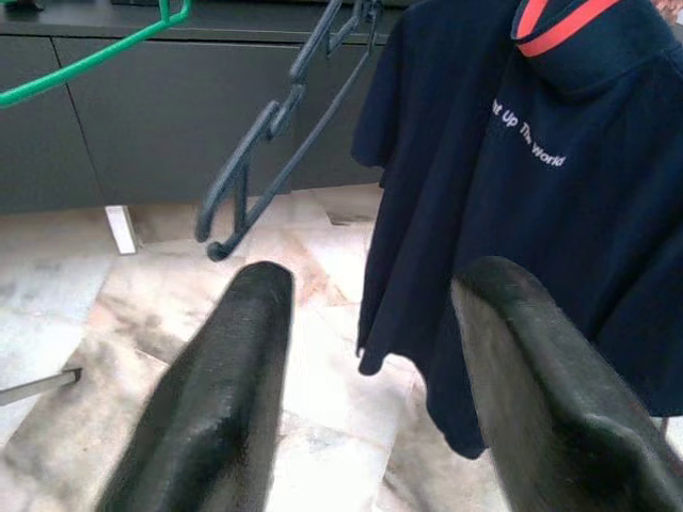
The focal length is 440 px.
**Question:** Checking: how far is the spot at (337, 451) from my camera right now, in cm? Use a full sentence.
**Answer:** The range from the camera to the spot at (337, 451) is 78.2 cm.

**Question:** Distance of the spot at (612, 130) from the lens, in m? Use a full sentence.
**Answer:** The spot at (612, 130) sits 0.323 m from the camera.

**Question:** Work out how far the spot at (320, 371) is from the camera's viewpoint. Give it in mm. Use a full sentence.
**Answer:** In this image, the depth of the spot at (320, 371) is roughly 892 mm.

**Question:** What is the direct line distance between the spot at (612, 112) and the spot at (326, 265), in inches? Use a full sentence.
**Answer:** The estimated distance from the spot at (326, 265) to the spot at (612, 112) is 33.0 in.

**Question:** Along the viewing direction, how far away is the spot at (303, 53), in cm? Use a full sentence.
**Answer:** The camera sees the spot at (303, 53) at a depth of 23.0 cm.

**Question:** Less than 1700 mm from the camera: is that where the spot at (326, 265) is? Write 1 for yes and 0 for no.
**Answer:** 1

